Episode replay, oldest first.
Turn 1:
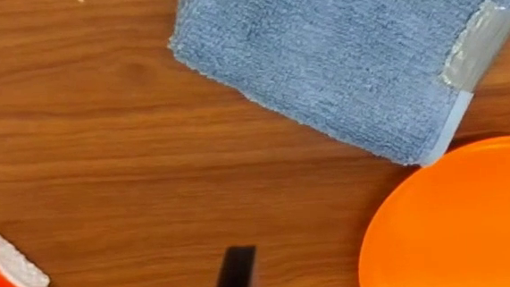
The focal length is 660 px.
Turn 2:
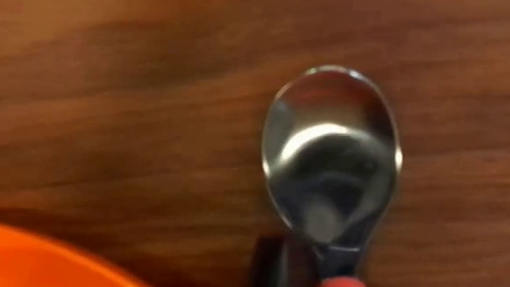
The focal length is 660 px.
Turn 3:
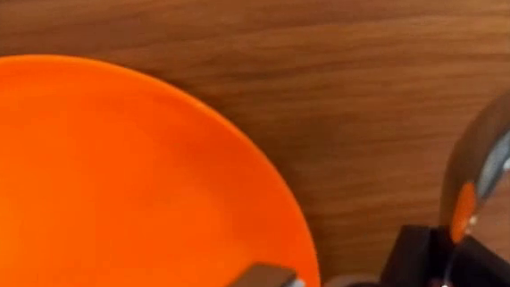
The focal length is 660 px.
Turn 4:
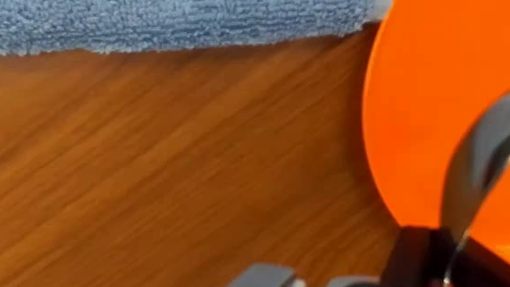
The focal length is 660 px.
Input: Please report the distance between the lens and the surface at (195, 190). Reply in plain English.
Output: The surface at (195, 190) appears at a camera distance of 29.1 cm.
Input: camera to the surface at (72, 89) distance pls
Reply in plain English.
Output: In this image, the depth of the surface at (72, 89) is roughly 27.3 cm.
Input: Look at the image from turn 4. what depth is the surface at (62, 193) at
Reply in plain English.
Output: The distance from the camera to the surface at (62, 193) is 28.4 cm.
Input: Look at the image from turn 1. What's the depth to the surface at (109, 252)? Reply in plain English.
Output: From where the picture was taken, the surface at (109, 252) is about 45.4 cm away.
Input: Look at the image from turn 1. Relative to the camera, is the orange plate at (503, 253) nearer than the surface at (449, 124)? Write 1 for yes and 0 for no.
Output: 0
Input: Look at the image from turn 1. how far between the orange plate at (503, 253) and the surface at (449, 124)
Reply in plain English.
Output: The distance of the orange plate at (503, 253) from the surface at (449, 124) is about 11.6 cm.
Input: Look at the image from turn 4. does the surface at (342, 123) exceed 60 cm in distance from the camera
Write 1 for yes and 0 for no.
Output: 0
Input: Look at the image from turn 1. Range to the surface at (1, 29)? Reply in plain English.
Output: Relative to the camera, the surface at (1, 29) sits at a depth of 39.1 cm.
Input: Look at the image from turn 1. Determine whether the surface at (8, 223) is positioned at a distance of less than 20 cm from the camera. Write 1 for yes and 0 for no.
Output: 0
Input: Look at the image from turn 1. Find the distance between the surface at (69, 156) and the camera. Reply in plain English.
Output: The depth of the surface at (69, 156) is 42.1 cm.
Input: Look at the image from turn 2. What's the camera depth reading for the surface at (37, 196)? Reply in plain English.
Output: The scene depth at the surface at (37, 196) is 16.7 cm.
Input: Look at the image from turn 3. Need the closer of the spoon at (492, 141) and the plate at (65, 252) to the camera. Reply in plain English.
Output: The spoon at (492, 141) and the plate at (65, 252) differ in depth, and the closer of them is the spoon.
